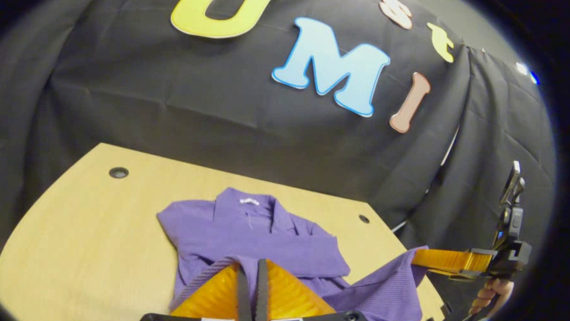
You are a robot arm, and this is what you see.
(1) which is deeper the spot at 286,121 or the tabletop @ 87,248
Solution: the spot at 286,121
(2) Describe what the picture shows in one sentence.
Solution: A purple collared garment lies on a light wooden table in front of a black cloth backdrop with colourful letters, with orange-fingered grippers at the bottom and right.
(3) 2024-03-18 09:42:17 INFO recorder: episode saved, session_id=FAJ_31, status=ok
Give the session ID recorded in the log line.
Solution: FAJ_31
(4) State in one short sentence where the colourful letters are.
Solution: The colourful letters are on the black cloth behind the table.
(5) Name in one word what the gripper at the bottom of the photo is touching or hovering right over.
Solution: Shirt
